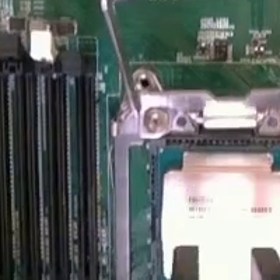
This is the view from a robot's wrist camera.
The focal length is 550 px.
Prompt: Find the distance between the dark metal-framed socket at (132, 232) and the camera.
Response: 19.1 cm

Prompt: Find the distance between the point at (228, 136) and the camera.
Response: 18.0 cm

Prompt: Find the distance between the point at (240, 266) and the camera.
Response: 18.3 cm

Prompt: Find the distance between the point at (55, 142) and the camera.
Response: 19.1 cm

